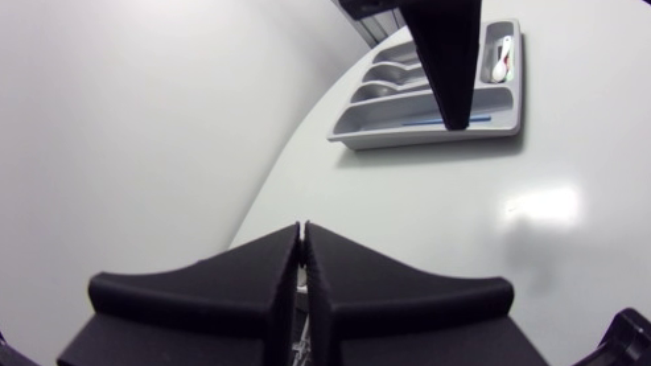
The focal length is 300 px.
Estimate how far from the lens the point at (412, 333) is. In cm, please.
4.4 centimeters.
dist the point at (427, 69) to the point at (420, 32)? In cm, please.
2.2 centimeters.
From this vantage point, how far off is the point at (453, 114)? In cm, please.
16.3 centimeters.
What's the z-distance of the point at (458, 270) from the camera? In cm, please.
30.7 centimeters.
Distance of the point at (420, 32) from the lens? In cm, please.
15.1 centimeters.
